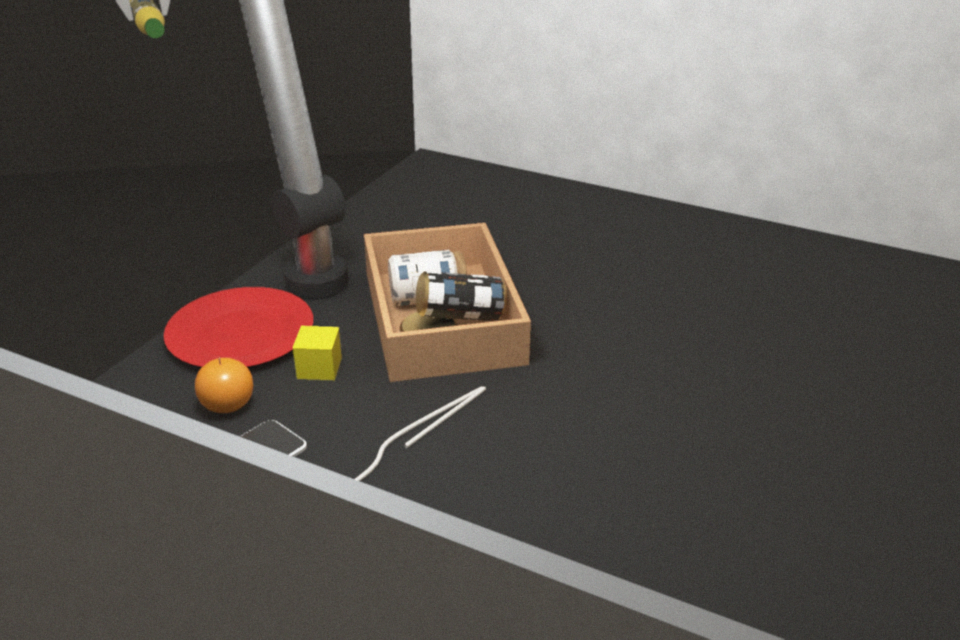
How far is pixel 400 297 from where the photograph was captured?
1422 millimetres

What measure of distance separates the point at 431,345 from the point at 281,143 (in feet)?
1.26

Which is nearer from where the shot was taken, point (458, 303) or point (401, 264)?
point (458, 303)

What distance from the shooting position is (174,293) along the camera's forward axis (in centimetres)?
301.6

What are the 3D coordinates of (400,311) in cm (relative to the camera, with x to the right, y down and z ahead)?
(-12.3, -1.3, 144.9)

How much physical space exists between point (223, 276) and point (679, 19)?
1.95 metres

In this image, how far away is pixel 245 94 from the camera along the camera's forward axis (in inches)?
147.51

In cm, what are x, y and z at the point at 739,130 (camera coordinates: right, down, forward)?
(46.0, -33.6, 165.7)

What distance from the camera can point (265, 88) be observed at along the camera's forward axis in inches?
53.05

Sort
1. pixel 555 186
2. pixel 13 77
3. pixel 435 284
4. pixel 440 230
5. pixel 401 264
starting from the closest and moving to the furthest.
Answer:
pixel 435 284 < pixel 401 264 < pixel 440 230 < pixel 555 186 < pixel 13 77

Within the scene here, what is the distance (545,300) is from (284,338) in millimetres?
410

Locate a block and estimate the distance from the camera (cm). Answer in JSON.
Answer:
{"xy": [317, 353], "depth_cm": 128.2}

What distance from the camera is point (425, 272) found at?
4.384 ft

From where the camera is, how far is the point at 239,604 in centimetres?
80.4

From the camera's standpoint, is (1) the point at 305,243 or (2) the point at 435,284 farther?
(1) the point at 305,243

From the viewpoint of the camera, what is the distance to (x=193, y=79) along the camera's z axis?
3.68 m

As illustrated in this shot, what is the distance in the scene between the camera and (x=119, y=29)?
353.2cm

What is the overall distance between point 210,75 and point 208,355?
263.9 centimetres

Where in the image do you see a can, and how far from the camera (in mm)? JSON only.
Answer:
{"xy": [460, 296], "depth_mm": 1329}
